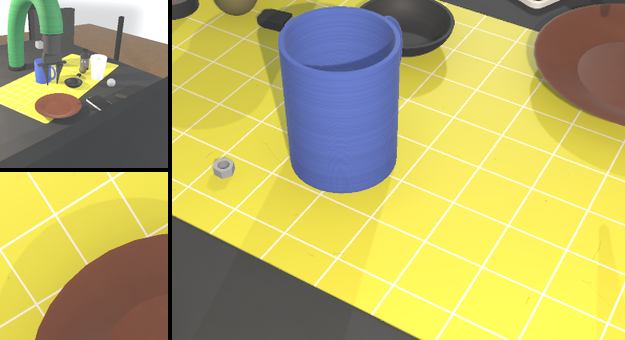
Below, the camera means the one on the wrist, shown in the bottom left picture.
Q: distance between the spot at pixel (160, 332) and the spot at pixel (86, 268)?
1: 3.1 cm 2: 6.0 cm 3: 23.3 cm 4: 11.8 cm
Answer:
2: 6.0 cm
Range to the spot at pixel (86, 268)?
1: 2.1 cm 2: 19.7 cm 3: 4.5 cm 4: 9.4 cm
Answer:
2: 19.7 cm
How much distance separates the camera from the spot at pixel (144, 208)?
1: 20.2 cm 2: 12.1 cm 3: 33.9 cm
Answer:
1: 20.2 cm
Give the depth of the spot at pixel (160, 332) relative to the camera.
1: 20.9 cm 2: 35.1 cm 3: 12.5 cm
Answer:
1: 20.9 cm
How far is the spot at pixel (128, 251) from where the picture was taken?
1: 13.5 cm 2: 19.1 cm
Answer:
2: 19.1 cm
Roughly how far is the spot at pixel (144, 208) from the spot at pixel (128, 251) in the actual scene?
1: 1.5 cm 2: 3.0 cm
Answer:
2: 3.0 cm
